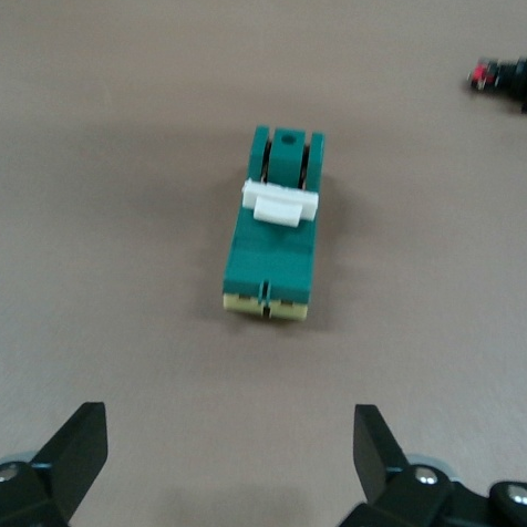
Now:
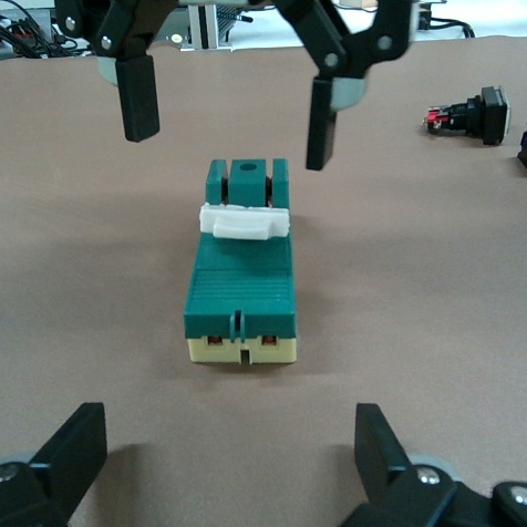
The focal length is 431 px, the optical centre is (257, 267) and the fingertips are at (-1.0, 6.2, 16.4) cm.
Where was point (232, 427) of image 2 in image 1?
[251, 365]
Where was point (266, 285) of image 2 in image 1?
[291, 259]
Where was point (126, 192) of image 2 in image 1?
[175, 125]
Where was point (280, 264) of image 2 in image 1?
[305, 241]
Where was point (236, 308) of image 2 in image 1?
[265, 278]
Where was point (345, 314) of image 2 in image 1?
[354, 282]
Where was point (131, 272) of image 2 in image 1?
[178, 216]
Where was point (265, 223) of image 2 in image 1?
[297, 209]
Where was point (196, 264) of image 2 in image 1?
[236, 231]
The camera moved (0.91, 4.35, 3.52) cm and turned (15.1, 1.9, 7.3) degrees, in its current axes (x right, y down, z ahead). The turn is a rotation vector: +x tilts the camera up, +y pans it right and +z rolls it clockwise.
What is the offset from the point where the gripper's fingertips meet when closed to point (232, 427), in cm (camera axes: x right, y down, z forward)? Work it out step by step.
In image 1: (251, 365)
Lens distortion: small
Corrected for the turn = (251, 365) rotated by (-15.1, -1.9, -7.3) degrees = (257, 496)
Shift in y = 496 - 427 = 69 px
Pixels from centre = 496 - 267 = 229 px
Depth = (focal length * move down - pixels from centre * move ahead) / shift = (431 * 4.35 - 229 * 3.52) / 69 = (1874.85 - 806.08) / 69 = 1068.77 / 69 = 15.5 cm
Right of the camera = (x - centre x) * depth / focal length = (232 - 257) * 15.5 / 431 = -0.9 cm
Down from the camera = (y - centre y) * depth / focal length = (427 - 267) * 15.5 / 431 = 5.8 cm
From the fingertips = (right, down, depth) - fingertips = (-0.9, 5.8, 15.5) - (-1.0, 6.2, 16.4) = (0.1, -0.4, -0.9) cm
Between the fingers? yes
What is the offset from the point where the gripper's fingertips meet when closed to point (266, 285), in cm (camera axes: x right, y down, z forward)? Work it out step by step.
In image 1: (291, 259)
Lens distortion: small
Corrected for the turn = (291, 259) rotated by (-15.1, -1.9, -7.3) degrees = (283, 371)
Shift in y = 371 - 285 = 86 px
Pixels from centre = 371 - 267 = 104 px
Depth = (focal length * move down - pixels from centre * move ahead) / shift = (431 * 4.35 - 104 * 3.52) / 86 = (1874.85 - 366.08) / 86 = 1508.77 / 86 = 17.5 cm
Right of the camera = (x - centre x) * depth / focal length = (266 - 257) * 17.5 / 431 = 0.4 cm
Down from the camera = (y - centre y) * depth / focal length = (285 - 267) * 17.5 / 431 = 0.7 cm
From the fingertips = (right, down, depth) - fingertips = (0.4, 0.7, 17.5) - (-1.0, 6.2, 16.4) = (1.4, -5.5, 1.1) cm
Between the fingers? no
